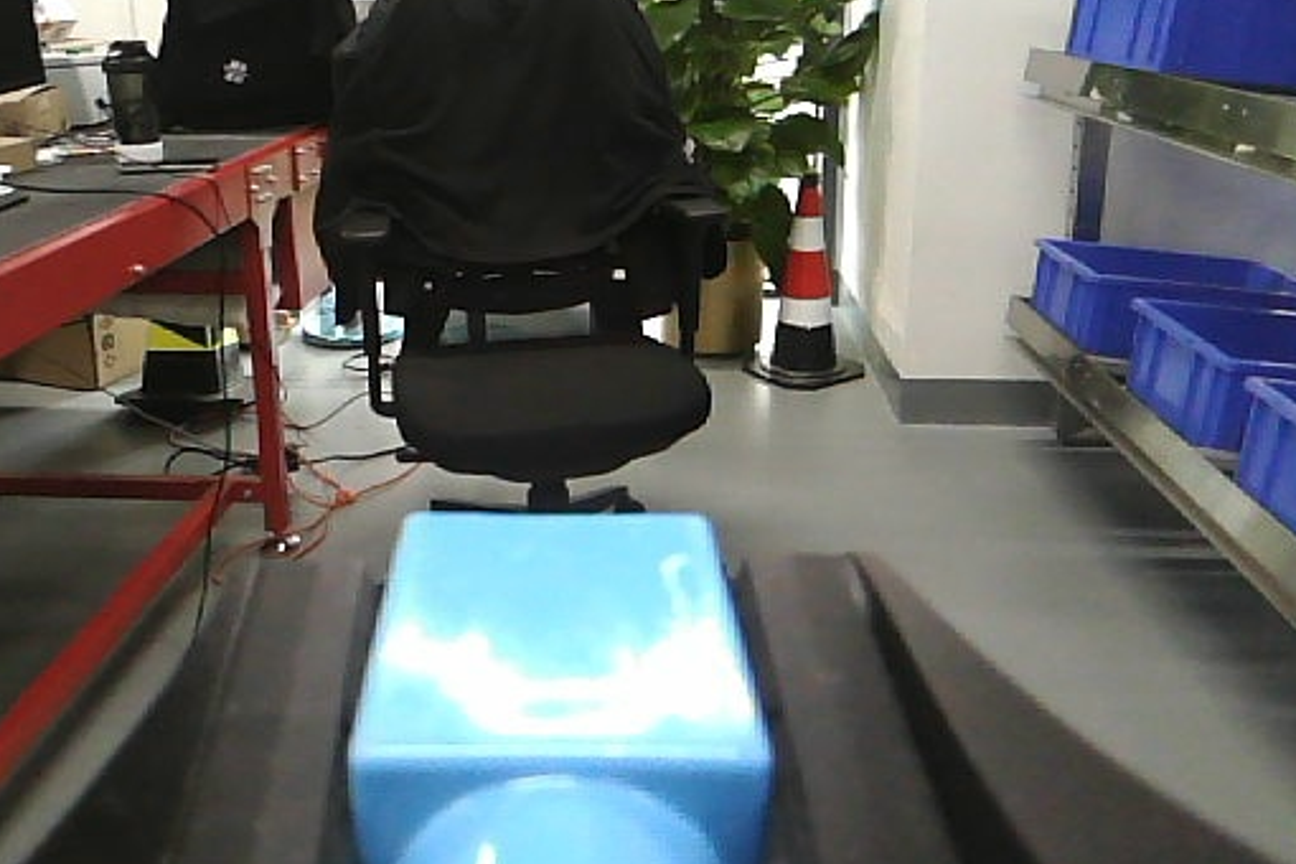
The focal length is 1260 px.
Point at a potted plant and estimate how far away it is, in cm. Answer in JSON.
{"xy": [766, 49], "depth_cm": 300.4}
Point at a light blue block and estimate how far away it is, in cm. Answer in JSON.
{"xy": [562, 743], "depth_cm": 8.0}
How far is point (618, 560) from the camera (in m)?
0.098
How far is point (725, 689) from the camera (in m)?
0.086
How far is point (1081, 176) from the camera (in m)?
2.504
